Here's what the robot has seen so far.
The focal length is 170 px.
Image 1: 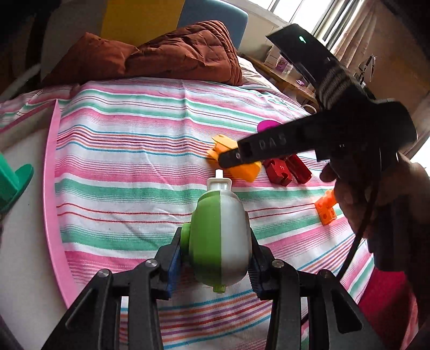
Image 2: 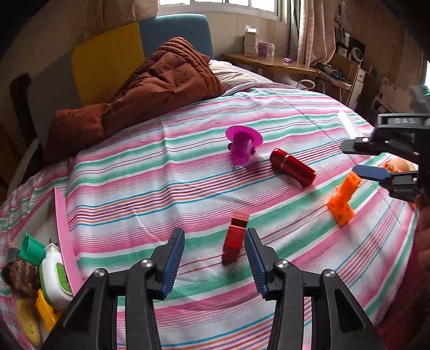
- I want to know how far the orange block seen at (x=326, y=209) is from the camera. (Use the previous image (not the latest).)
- 20.2 cm
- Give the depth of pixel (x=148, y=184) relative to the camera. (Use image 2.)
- 21.6 cm
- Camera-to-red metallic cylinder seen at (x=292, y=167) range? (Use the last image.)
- 20.8 cm
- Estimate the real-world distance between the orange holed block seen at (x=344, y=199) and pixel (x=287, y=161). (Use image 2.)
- 9.5 cm
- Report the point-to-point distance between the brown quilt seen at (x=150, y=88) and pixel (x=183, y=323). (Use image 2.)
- 40.5 cm
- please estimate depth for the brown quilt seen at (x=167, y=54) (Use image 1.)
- 24.8 cm
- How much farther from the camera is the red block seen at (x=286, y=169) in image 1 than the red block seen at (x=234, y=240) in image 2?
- 8.1 cm
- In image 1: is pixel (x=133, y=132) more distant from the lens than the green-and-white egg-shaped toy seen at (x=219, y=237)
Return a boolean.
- True
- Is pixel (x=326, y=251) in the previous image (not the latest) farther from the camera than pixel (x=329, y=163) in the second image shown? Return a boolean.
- False
